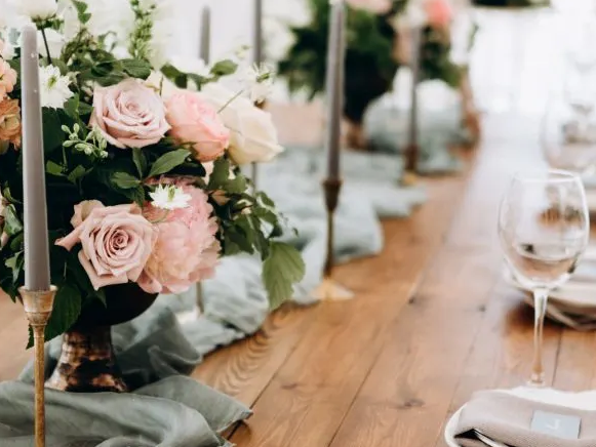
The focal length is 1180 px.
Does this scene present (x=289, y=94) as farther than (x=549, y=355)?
Yes

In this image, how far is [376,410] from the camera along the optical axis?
1.29 metres

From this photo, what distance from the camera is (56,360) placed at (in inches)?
53.3

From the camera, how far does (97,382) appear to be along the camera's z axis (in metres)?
1.26

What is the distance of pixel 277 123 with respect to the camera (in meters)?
3.16

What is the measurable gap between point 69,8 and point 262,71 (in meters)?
0.23

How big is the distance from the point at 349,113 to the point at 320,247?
1.02 meters

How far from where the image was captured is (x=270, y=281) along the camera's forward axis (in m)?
1.33

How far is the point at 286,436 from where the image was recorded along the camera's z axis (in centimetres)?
121

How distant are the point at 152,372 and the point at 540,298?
45 cm

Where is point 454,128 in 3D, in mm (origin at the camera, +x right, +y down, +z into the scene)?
(412, -249, 3129)

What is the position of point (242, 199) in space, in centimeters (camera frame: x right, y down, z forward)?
(-6, -3, 125)

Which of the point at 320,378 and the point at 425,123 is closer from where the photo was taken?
the point at 320,378

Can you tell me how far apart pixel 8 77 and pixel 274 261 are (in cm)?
40

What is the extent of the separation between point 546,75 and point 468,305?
4.24m

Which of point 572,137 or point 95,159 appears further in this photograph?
point 572,137

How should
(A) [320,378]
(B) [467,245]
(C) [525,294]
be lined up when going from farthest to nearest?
(B) [467,245] → (C) [525,294] → (A) [320,378]

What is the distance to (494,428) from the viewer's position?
3.62ft

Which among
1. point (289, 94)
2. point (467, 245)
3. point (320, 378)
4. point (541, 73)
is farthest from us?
point (541, 73)

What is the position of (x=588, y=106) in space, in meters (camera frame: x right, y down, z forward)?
(0.55, -0.22, 2.27)

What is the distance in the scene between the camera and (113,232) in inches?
43.4

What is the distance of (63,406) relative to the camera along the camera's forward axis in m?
1.19

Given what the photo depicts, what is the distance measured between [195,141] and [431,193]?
1332mm
